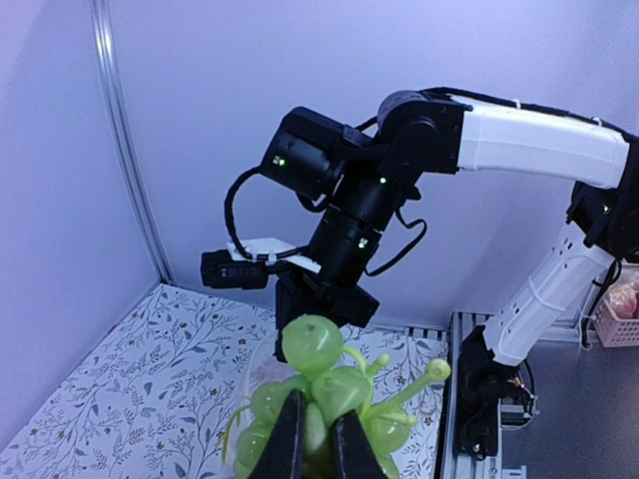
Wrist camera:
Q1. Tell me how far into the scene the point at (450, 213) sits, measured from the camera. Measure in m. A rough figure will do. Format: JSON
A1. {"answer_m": 0.56}

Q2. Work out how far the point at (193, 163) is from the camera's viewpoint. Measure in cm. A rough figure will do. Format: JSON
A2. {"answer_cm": 67}

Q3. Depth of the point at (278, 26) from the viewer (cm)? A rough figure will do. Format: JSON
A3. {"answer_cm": 48}

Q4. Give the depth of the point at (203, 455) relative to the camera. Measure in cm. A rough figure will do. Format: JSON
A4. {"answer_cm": 43}

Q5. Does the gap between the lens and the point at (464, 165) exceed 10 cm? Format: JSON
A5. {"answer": true}

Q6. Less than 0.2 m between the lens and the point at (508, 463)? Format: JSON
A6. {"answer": false}

